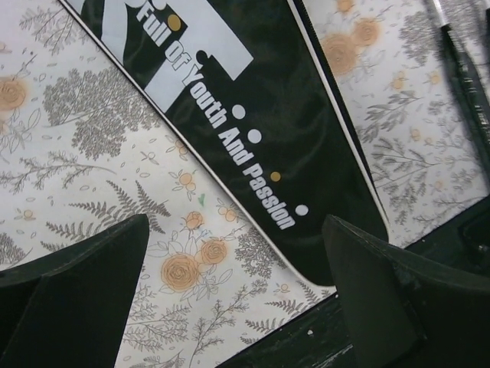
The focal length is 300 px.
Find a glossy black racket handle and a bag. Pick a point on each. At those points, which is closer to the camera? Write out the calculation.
Glossy black racket handle: pixel (470, 95), depth ~ 33.5 cm
Bag: pixel (233, 72), depth ~ 24.2 cm
Compare the depths: 24.2 < 33.5
Answer: bag
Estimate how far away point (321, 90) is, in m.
0.226
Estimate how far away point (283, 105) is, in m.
0.240
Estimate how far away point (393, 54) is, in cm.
33.6
